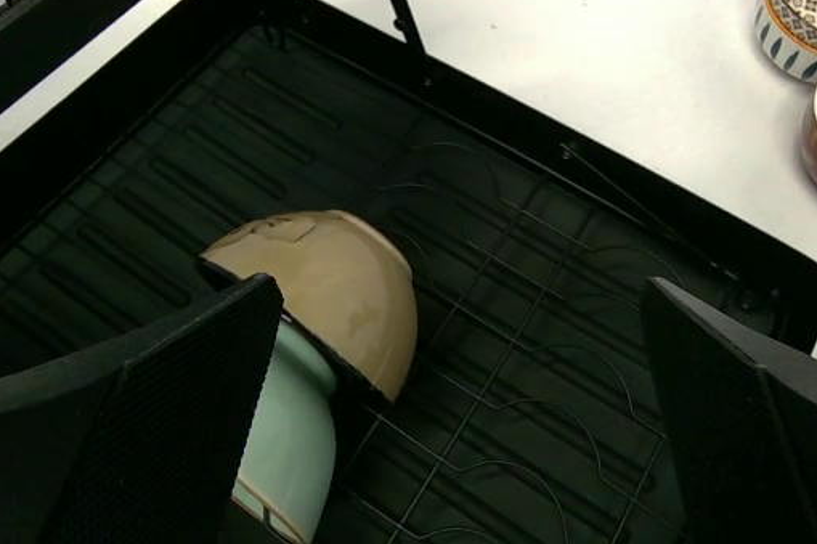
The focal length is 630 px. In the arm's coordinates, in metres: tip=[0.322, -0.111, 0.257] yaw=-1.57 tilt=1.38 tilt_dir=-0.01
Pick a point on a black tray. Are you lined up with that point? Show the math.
Black tray: at (514, 474)
Where the gripper would land if it went straight down: (460, 438)
Gap right in the picture ≈ 0.030 m
Gap up in the picture ≈ -0.018 m
Picture right, in the arm's axes = (cos(yaw), sin(yaw)) = (cos(-1.57), sin(-1.57)) = (0.001, -1.000)
Picture up, in the arm's axes = (-sin(yaw), cos(yaw)) = (1.000, 0.001)
Move = gap right × picture right + gap up × picture up = 0.030 × (0.001, -1.000) + (-0.018) × (1.000, 0.001) = (-0.018, -0.030) m
Goal = tip + move = (0.322, -0.111) + (-0.018, -0.030) = (0.304, -0.141) m
Length of the move = √((-0.018)² + (-0.030)²) = 0.035 m
Lined up (within 0.02 m)? 0.035 ≥ 0.02, so no
